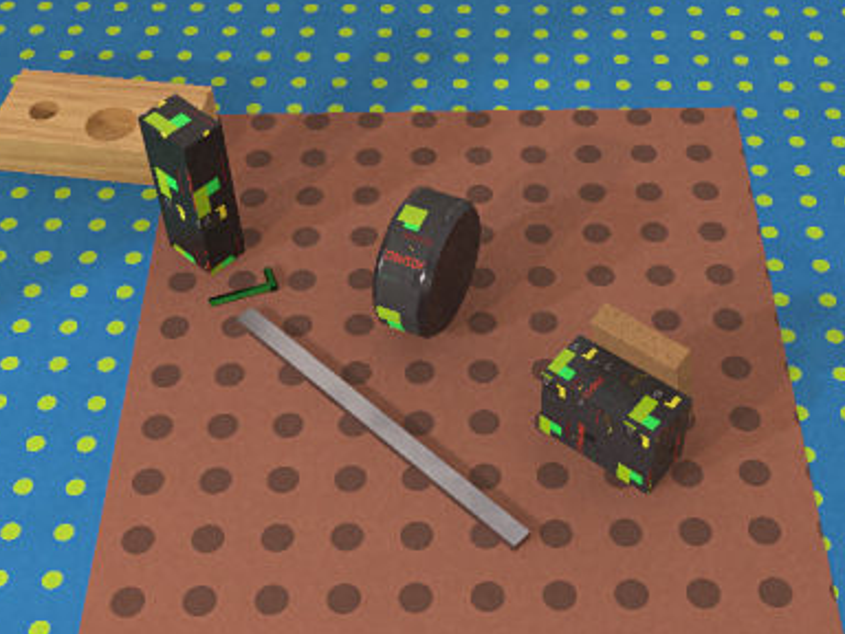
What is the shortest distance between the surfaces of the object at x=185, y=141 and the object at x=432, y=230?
About 11.1 cm
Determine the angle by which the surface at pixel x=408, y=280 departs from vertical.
About 32°
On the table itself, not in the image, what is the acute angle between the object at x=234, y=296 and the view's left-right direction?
About 19°
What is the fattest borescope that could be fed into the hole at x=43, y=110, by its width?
About 2.0 cm
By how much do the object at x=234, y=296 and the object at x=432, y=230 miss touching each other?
About 7.6 cm
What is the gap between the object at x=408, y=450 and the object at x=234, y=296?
About 1.3 cm
